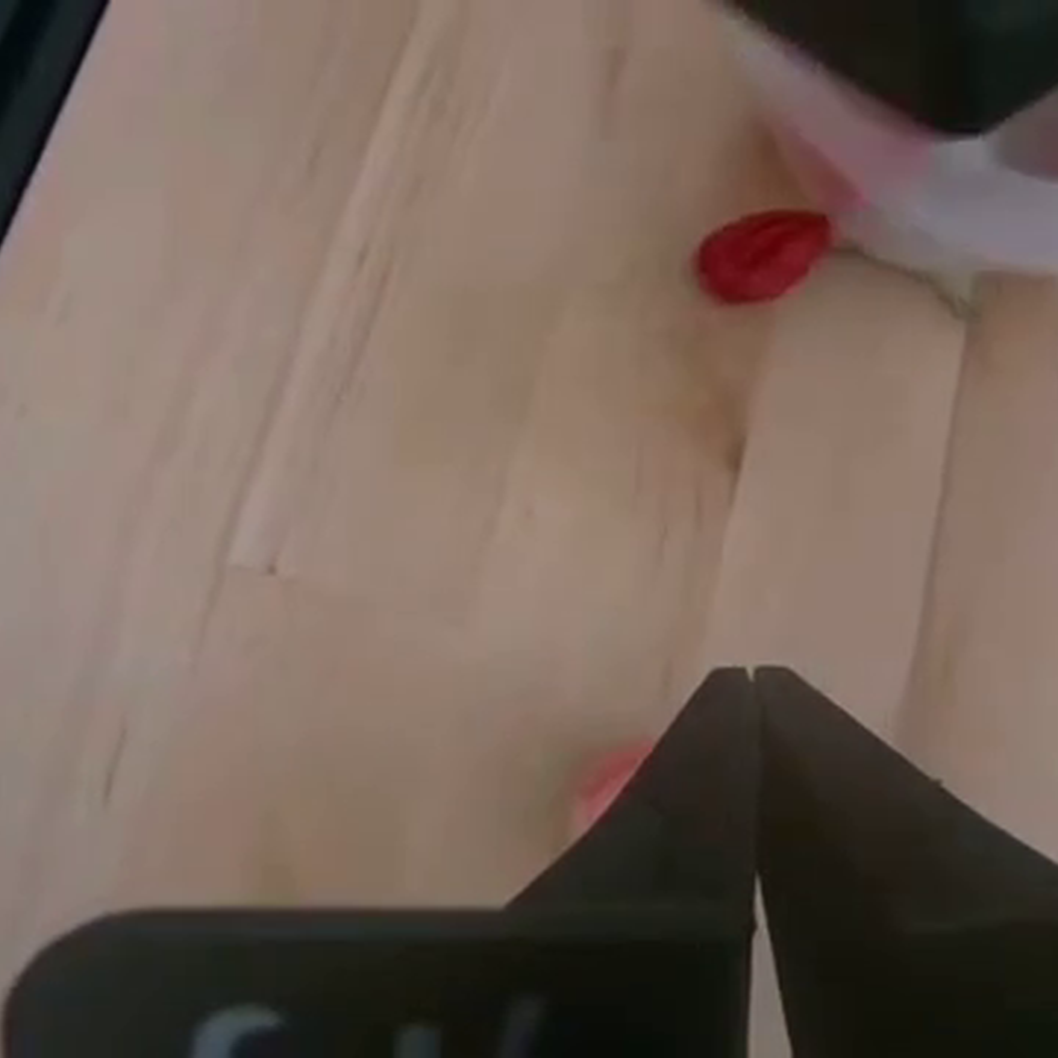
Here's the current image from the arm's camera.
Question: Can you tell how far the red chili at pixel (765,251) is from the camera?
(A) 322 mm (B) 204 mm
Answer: B

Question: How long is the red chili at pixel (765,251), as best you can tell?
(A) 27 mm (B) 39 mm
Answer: A

